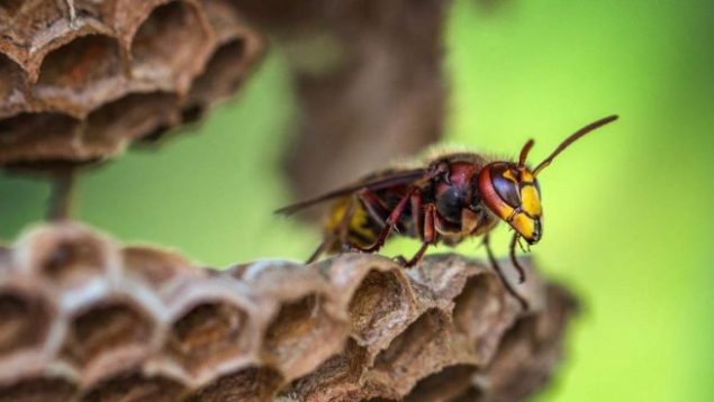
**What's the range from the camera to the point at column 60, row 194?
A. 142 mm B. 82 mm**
A. 142 mm

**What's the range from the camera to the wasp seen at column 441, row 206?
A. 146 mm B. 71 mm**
A. 146 mm

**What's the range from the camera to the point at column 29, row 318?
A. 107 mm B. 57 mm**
A. 107 mm

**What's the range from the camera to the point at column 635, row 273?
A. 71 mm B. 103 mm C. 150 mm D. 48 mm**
C. 150 mm

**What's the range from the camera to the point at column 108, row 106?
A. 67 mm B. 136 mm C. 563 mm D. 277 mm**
B. 136 mm

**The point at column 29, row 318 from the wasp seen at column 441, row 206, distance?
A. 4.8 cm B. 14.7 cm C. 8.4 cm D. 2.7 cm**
A. 4.8 cm

